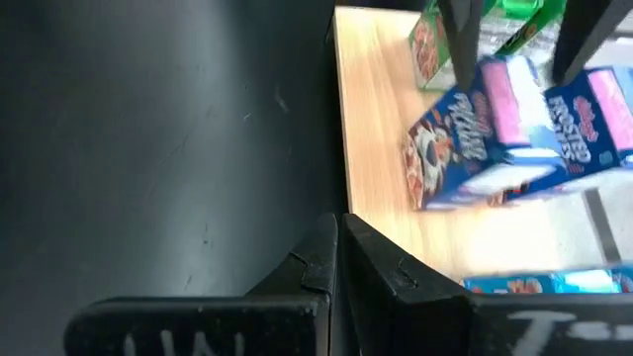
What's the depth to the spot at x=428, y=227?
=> That's 291 mm.
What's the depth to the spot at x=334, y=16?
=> That's 353 mm.
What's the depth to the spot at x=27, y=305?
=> That's 264 mm.
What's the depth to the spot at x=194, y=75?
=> That's 352 mm.
